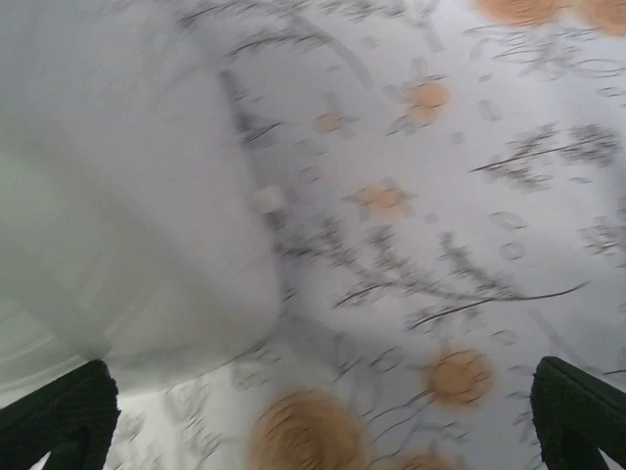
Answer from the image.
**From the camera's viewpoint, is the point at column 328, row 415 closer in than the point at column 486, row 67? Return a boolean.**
True

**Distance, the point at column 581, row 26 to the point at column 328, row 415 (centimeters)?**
18.2

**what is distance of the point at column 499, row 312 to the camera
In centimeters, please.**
14.2

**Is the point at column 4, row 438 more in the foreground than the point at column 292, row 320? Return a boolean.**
True

